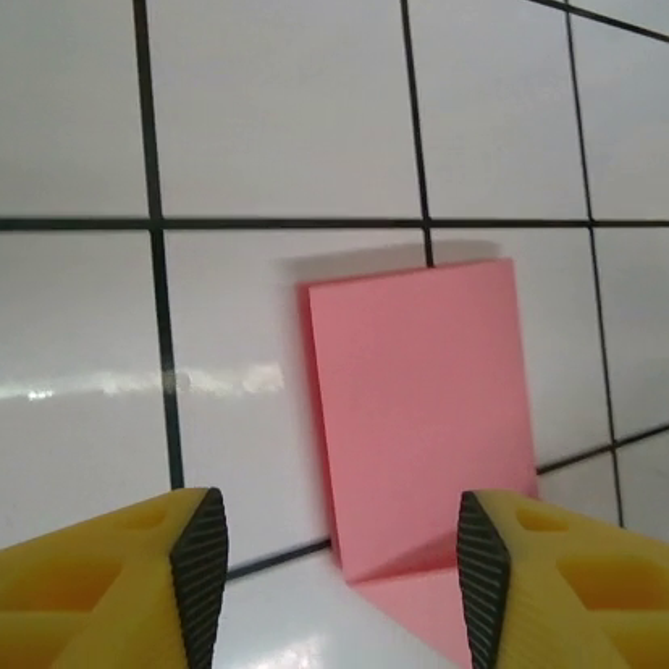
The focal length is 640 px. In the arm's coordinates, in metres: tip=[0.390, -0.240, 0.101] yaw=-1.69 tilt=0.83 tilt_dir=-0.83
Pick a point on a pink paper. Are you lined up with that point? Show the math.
Pink paper: pixel (417, 349)
Going straight down, the gripper lands at: (139, 451)
Error right in the image ≈ 0.096 m
Error up in the image ≈ 0.029 m
Image right, in the arm's axes = (cos(yaw), sin(yaw)) = (cos(-1.69), sin(-1.69)) = (-0.119, -0.993)
Image up, in the arm's axes = (-sin(yaw), cos(yaw)) = (0.993, -0.119)
Move = error right * image right + error up * image up = 0.096 * (-0.119, -0.993) + 0.029 * (0.993, -0.119) = (0.017, -0.099) m
Goal = tip + move = (0.390, -0.240) + (0.017, -0.099) = (0.407, -0.339) m
Distance to move = sqrt(0.017^2 + (-0.099)^2) = 0.100 m
Lined up (within 0.02 m)? 0.100 >= 0.02, so no
